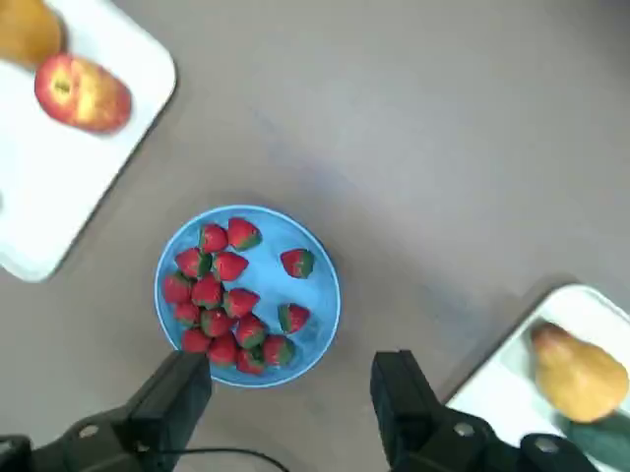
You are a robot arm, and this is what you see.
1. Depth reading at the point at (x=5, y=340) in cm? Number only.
45.8
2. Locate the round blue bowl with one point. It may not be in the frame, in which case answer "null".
(x=317, y=338)
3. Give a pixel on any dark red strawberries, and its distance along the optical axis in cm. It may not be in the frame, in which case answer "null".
(x=242, y=302), 39.2 cm
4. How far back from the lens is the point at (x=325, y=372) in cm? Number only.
42.7
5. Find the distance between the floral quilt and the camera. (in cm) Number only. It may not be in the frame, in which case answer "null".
null
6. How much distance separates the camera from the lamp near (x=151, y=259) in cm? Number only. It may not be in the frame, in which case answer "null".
null
